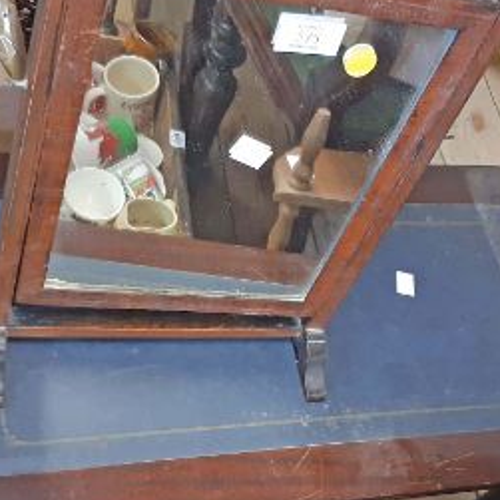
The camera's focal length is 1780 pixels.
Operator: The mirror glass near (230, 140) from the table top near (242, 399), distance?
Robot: About 0.33 m apart.
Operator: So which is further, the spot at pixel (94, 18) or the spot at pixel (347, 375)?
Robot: My answer is the spot at pixel (347, 375).
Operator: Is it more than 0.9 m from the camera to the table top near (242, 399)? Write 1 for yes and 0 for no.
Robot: 1
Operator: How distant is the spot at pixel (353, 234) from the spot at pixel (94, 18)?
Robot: Roughly 0.42 m in a straight line.
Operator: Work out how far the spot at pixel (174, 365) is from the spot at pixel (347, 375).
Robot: roughly 0.21 m
